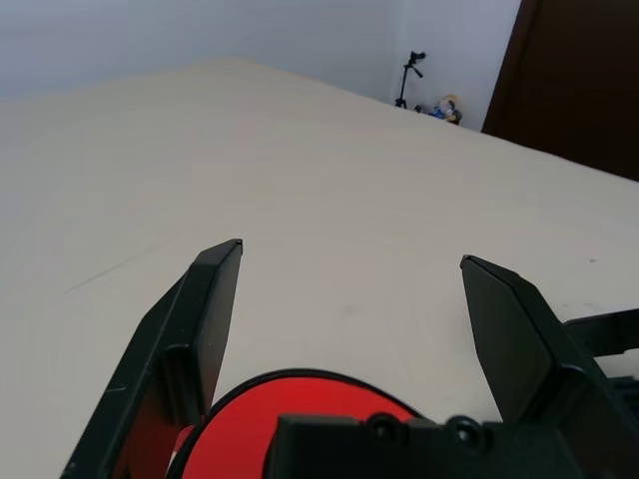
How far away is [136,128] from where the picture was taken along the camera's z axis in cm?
63.7

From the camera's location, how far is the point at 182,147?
1.933 feet

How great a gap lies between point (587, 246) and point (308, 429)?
49.3 centimetres

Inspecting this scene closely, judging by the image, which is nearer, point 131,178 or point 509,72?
point 131,178

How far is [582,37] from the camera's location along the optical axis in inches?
45.70

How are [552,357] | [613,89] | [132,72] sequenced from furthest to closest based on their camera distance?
[613,89] > [132,72] > [552,357]

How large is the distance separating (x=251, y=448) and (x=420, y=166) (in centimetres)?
44.5

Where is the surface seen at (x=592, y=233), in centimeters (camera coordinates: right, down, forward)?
(32.6, -1.0, 46.5)

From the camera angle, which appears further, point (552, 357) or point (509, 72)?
point (509, 72)

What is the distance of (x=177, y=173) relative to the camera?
52.8cm

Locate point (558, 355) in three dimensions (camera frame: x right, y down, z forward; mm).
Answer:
(49, 23, 80)

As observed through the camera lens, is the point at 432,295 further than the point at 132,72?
No

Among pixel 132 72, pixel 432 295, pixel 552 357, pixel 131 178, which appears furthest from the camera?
pixel 132 72

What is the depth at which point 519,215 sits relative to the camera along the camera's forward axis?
0.487m

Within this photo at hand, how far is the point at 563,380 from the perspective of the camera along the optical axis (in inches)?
3.10

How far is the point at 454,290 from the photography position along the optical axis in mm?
383

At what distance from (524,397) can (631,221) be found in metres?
0.533

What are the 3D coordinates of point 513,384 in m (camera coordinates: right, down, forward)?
(0.046, 0.034, 0.093)

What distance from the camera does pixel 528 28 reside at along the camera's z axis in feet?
4.094

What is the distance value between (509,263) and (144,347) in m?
0.413

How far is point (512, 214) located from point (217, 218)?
0.359 metres

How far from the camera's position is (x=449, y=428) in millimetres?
61

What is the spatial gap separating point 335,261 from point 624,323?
239 mm
